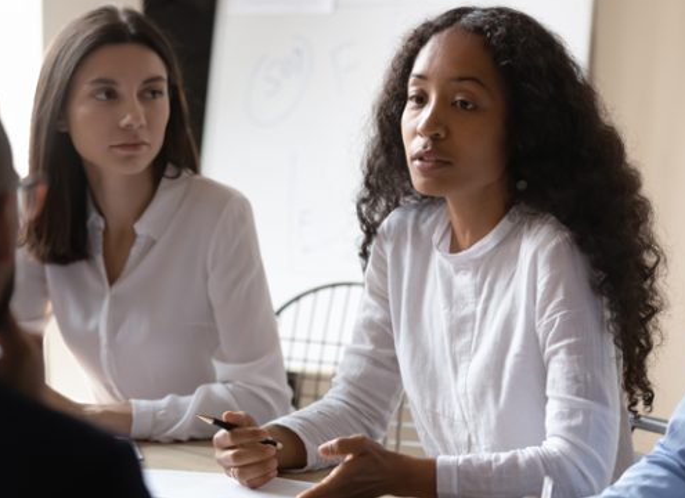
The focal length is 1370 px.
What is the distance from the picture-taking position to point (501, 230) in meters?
2.11

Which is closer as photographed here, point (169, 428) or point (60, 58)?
point (169, 428)

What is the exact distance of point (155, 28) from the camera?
8.74 feet

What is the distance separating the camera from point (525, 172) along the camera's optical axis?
2.14 meters

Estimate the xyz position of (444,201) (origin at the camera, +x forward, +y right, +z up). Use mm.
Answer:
(2286, 170, 79)

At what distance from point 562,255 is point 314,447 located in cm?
46

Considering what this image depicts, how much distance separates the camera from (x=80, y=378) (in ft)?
12.3

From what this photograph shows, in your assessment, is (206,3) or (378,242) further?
(206,3)

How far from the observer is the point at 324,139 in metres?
3.72

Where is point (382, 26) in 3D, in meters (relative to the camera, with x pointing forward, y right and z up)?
(3.63, 0.11, 0.59)

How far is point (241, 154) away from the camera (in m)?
3.86

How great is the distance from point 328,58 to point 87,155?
124 centimetres

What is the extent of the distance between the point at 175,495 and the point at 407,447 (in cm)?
181

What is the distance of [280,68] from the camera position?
3799 millimetres

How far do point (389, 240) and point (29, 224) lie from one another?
0.71m

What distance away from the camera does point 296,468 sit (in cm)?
202

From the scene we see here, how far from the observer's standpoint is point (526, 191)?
2142 mm

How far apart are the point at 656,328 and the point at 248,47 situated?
2.00 metres

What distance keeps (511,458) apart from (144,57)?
1.19 meters

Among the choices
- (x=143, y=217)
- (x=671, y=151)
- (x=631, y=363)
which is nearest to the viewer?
(x=631, y=363)

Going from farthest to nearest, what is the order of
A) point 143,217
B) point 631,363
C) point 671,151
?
point 671,151 > point 143,217 > point 631,363

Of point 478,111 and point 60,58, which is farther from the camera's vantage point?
point 60,58

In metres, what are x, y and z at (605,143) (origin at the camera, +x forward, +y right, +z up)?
(2.15, 0.41, 0.16)
